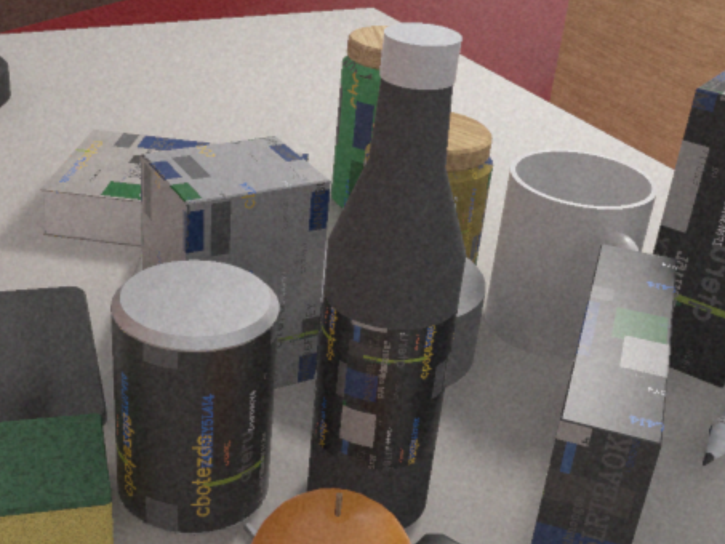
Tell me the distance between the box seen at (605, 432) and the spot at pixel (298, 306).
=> 7.9in
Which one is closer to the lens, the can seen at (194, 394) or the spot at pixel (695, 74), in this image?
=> the can seen at (194, 394)
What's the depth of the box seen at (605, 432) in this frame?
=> 16.5in
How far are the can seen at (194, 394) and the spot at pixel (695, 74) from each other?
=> 67.5in
